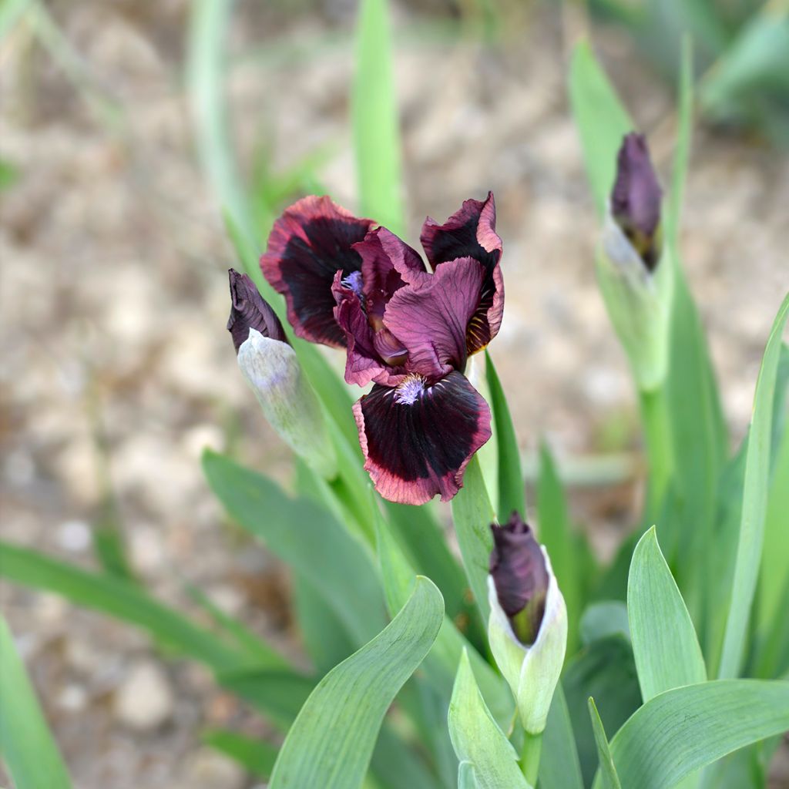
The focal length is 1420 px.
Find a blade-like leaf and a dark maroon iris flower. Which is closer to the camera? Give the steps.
Blade-like leaf: at (303, 543), depth ≈ 38.9 cm
Dark maroon iris flower: at (398, 331), depth ≈ 30.8 cm
Depths: 30.8 < 38.9
Closer: dark maroon iris flower
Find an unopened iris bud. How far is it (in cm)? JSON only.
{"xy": [637, 264], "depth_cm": 37.7}
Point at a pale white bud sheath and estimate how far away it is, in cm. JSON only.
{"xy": [533, 658], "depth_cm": 30.7}
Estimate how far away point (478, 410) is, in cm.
30.3
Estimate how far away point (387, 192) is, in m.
0.451
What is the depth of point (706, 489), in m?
0.403
